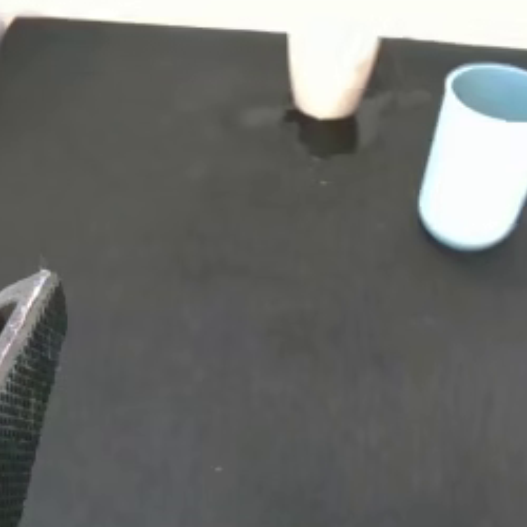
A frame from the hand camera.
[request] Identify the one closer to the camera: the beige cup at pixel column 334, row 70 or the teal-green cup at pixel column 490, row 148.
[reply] teal-green cup
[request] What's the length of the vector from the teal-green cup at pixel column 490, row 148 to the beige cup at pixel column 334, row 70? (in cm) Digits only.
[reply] 18
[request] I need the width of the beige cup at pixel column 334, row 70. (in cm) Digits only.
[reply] 7
